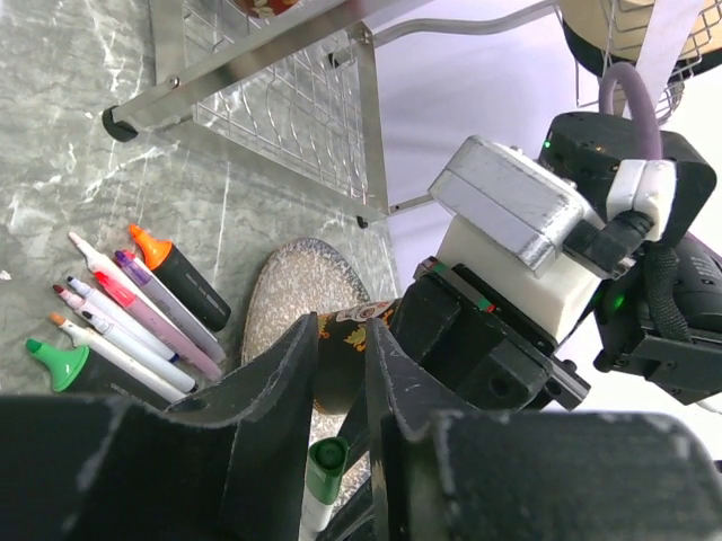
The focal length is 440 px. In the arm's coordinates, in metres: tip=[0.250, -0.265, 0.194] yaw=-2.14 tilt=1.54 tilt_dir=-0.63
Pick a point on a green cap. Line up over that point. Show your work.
Green cap: pixel (63, 363)
Where the gripper would land: (342, 325)
Error right in the image: about 0.003 m
Error up in the image: about 0.017 m (measured in the arm's xy plane; from this camera angle, the point appears below the landing spot)
Image right, in the arm's axes = (cos(yaw), sin(yaw)) = (cos(-2.14), sin(-2.14)) = (-0.539, -0.842)
Image up, in the arm's axes = (-sin(yaw), cos(yaw)) = (0.842, -0.539)
Move = error right * image right + error up * image up = 0.003 * (-0.539, -0.842) + 0.017 * (0.842, -0.539) = (0.013, -0.012) m
New position = tip + move = (0.250, -0.265) + (0.013, -0.012) = (0.263, -0.277) m
Distance to move = sqrt(0.013^2 + (-0.012)^2) = 0.018 m
Lined up to begin with (within 0.02 m)? 0.018 < 0.02, so yes
